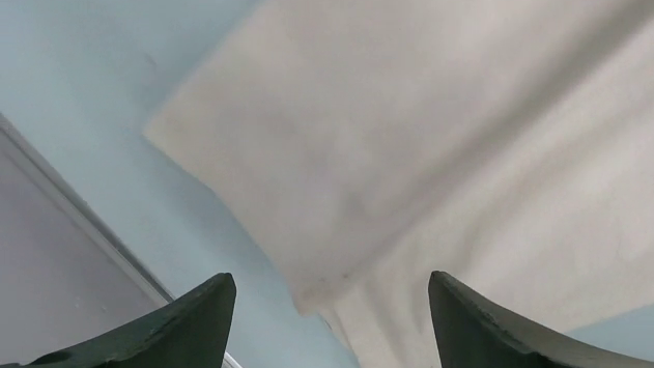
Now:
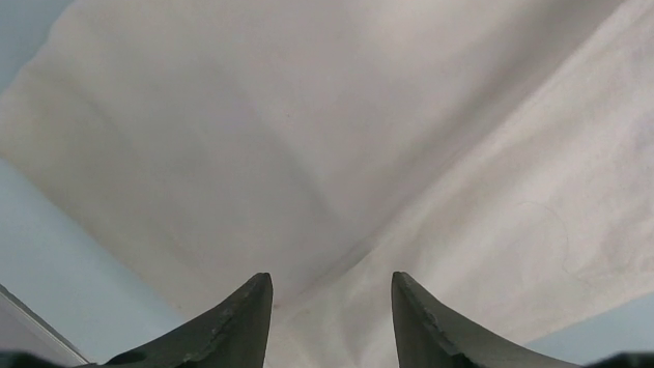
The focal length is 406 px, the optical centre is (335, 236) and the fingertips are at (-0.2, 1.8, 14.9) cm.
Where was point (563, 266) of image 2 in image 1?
[617, 255]
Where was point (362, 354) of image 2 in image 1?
[424, 324]
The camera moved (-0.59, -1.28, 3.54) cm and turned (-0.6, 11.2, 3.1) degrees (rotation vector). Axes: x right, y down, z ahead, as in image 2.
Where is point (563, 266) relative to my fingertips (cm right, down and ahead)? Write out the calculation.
In image 1: (617, 255)
Lens distortion: small
Corrected for the turn = (617, 255) rotated by (0.6, -11.2, -3.1) degrees = (513, 237)
Shift in x = 513 − 563 = -50 px
Pixels from centre = 513 − 335 = 178 px
Depth = (focal length × move right − pixels from centre × move ahead) / shift = (406 × (-0.59) − 178 × 3.54) / (-50) = (-239.54 − 630.12) / (-50) = -869.66 / (-50) = 17.4 cm
Right of the camera = (x − centre x) × depth / focal length = (563 − 335) × 17.4 / 406 = 9.8 cm
Down from the camera = (y − centre y) × depth / focal length = (266 − 236) × 17.4 / 406 = 1.3 cm
Offset = (right, down, depth) − fingertips = (9.8, 1.3, 17.4) − (-0.2, 1.8, 14.9) = (10.0, -0.5, 2.5) cm
Between the fingers? no
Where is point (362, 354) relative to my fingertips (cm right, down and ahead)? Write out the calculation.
In image 1: (424, 324)
Lens distortion: small
Corrected for the turn = (424, 324) rotated by (0.6, -11.2, -3.1) degrees = (348, 315)
Shift in y = 315 − 354 = -39 px
Pixels from centre = 315 − 236 = 79 px
Depth = (focal length × move down − pixels from centre × move ahead) / shift = (406 × (-1.28) − 79 × 3.54) / (-39) = (-519.68 − 279.66) / (-39) = -799.34 / (-39) = 20.5 cm
Right of the camera = (x − centre x) × depth / focal length = (362 − 335) × 20.5 / 406 = 1.4 cm
Down from the camera = (y − centre y) × depth / focal length = (354 − 236) × 20.5 / 406 = 6.0 cm
Offset = (right, down, depth) − fingertips = (1.4, 6.0, 20.5) − (-0.2, 1.8, 14.9) = (1.6, 4.2, 5.6) cm
Between the fingers? no
